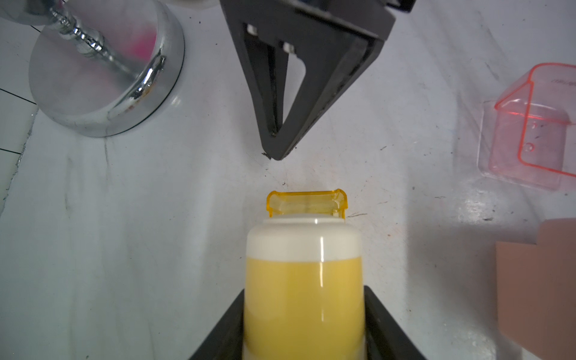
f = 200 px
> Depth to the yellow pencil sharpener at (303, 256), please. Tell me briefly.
Estimated at 6.8 centimeters.
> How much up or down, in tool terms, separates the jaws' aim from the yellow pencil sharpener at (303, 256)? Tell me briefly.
Around 3.6 centimeters up, I think.
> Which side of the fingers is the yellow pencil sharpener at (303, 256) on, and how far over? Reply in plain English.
0.3 centimeters right to line up with the yellow pencil sharpener at (303, 256).
